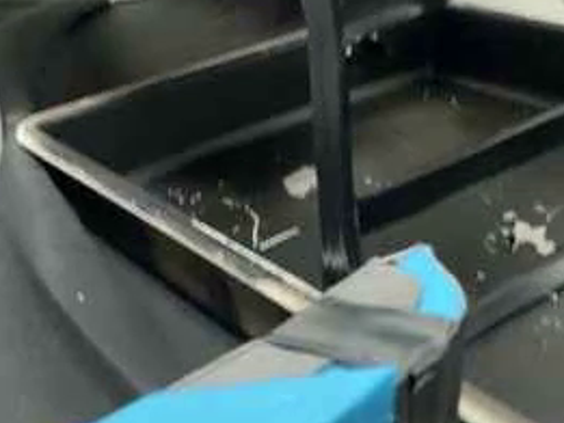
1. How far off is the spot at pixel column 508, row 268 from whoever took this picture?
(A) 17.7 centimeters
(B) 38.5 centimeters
B
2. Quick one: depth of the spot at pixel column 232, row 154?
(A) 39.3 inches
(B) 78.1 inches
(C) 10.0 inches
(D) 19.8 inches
D
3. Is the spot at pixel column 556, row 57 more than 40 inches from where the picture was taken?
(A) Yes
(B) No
B
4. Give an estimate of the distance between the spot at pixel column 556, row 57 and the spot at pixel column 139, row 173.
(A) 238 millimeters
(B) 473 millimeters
A
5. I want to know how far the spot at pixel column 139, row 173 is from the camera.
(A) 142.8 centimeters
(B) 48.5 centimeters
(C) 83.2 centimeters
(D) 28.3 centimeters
B
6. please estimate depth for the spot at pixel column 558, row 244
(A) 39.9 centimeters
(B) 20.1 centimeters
A
